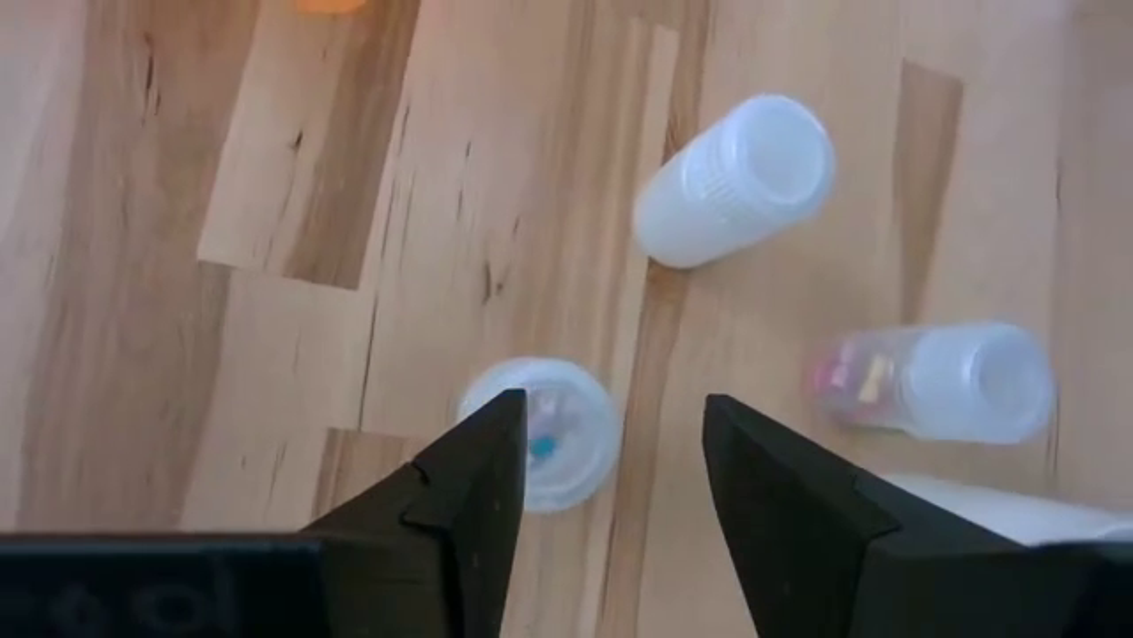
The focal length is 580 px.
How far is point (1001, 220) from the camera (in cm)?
24.3
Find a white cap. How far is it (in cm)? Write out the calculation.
Location: (978, 378)
Edge pixels: (977, 325), (977, 440)
Apparent size = 440 - 325 = 115 px
Physical size ≈ 3.1 cm
Distance from the camera = focal length * physical size / apparent size = 580 * 3.1 / 115 = 15.6 cm
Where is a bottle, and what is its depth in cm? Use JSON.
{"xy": [746, 183], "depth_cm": 13.9}
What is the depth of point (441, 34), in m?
0.187
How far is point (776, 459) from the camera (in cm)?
7.6
